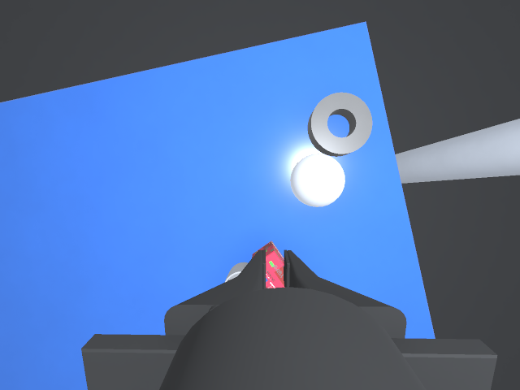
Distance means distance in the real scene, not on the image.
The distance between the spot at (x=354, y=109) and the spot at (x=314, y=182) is 105mm.
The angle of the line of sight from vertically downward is 0 degrees.
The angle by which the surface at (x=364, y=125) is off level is 0 degrees.
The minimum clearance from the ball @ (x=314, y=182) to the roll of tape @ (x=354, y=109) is 10mm.
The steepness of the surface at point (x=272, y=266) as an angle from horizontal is 0 degrees.
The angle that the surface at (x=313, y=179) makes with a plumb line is 69 degrees.
